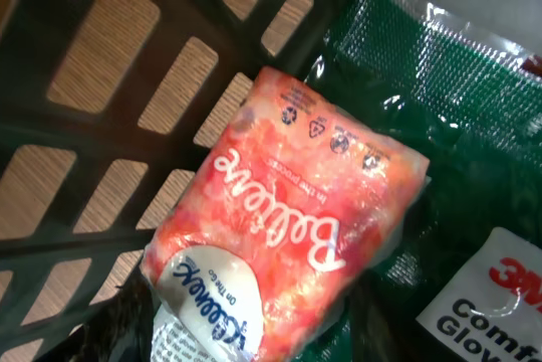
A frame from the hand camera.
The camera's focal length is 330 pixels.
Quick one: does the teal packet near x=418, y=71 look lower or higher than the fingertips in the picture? higher
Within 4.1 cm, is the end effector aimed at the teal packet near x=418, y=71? no
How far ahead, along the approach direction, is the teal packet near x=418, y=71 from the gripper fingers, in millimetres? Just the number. 33
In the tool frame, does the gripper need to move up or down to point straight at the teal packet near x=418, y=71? up
